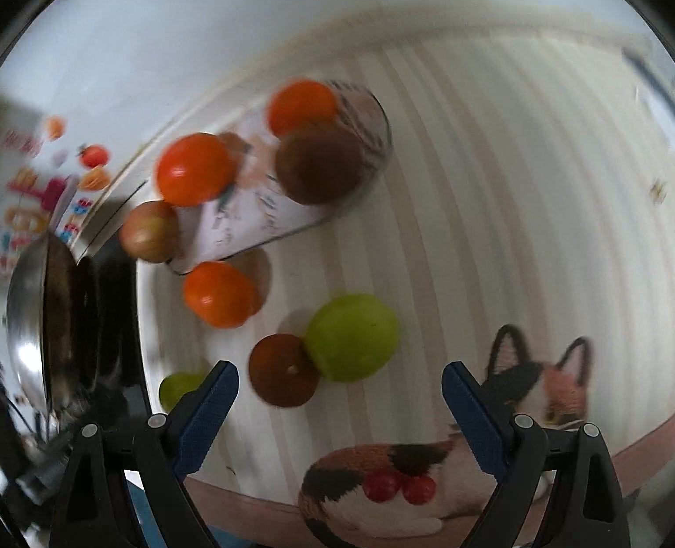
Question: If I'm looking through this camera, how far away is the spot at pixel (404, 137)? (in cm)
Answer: Approx. 21.0 cm

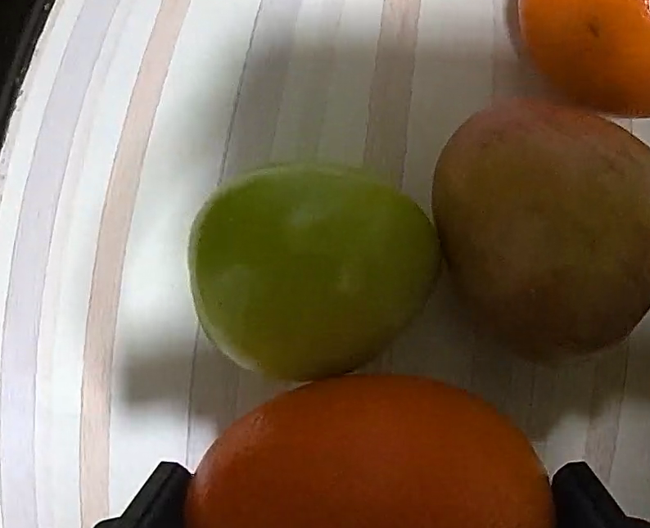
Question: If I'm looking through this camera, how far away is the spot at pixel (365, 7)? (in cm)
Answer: Approx. 15.6 cm

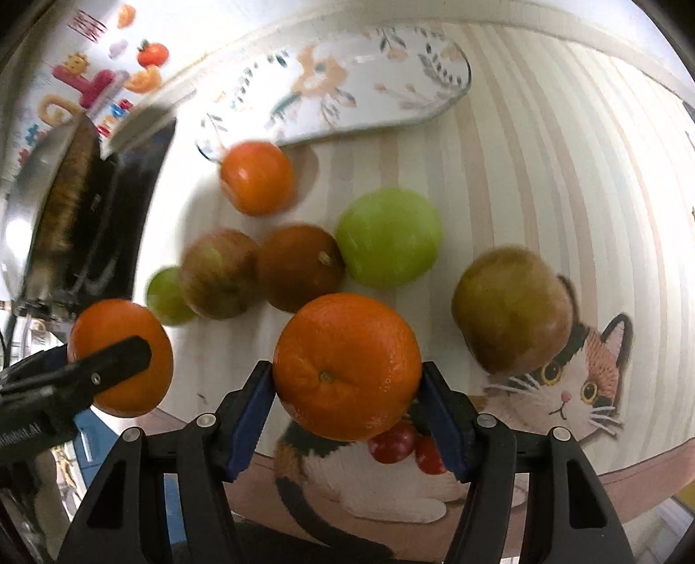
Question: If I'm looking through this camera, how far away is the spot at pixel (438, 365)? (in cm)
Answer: Approx. 14.4 cm

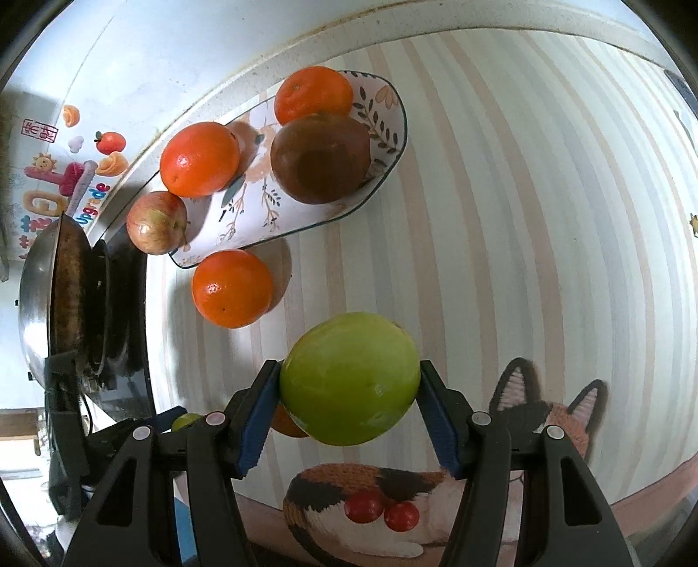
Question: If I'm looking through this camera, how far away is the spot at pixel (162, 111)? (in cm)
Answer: Approx. 23.4 cm

